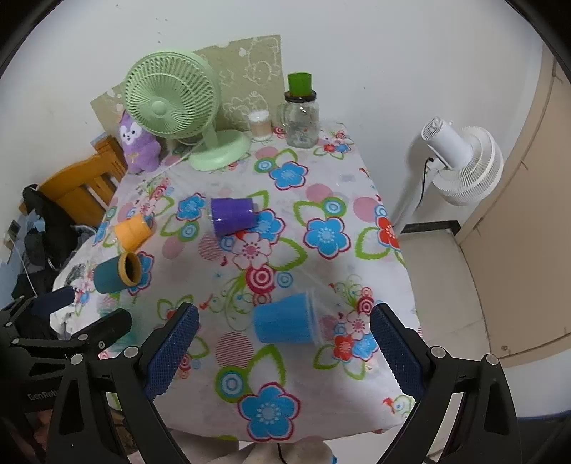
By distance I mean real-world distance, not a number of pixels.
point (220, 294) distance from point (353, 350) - 0.221 m
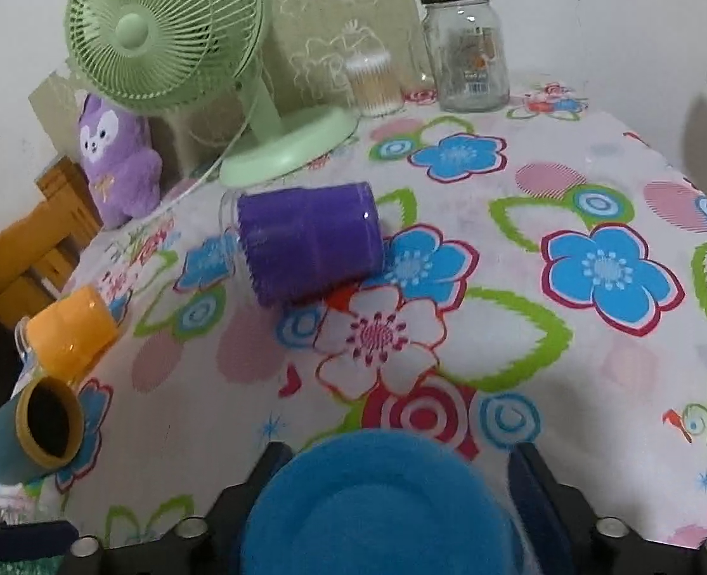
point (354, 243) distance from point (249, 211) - 0.057 m
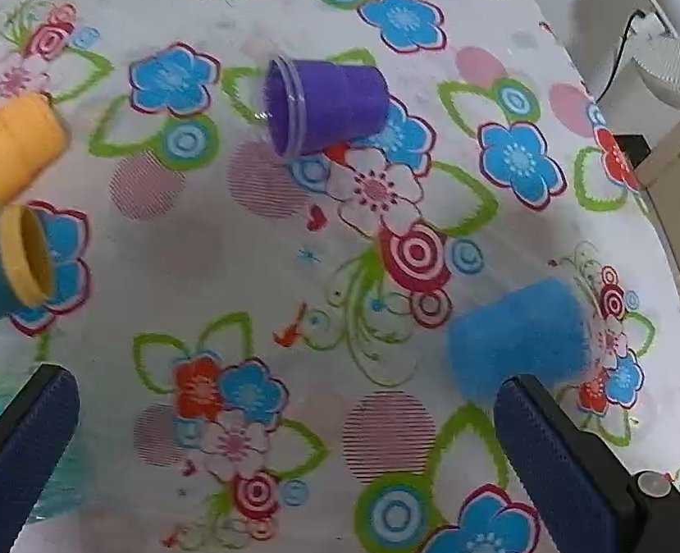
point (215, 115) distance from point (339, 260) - 0.147 m
